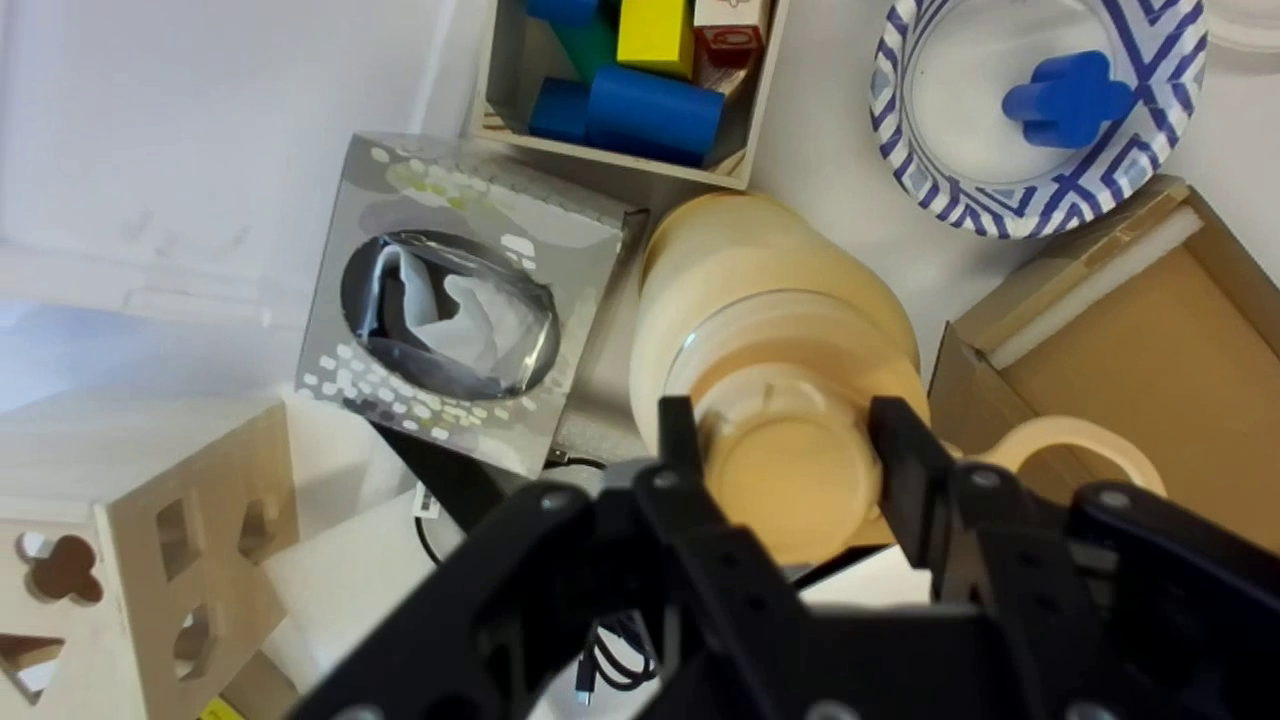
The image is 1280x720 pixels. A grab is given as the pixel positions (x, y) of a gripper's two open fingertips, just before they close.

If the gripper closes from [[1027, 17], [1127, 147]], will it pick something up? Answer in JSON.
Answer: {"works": true}

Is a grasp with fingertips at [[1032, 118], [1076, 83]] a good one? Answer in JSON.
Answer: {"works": false, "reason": "too_narrow"}

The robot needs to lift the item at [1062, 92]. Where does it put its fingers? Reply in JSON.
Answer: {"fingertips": [[1047, 191], [1071, 10]]}

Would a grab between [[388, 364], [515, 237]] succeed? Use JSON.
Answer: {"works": true}

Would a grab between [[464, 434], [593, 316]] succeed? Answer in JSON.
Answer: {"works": false, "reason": "misses"}

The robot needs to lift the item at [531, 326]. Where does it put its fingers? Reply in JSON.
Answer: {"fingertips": [[401, 396], [518, 218]]}

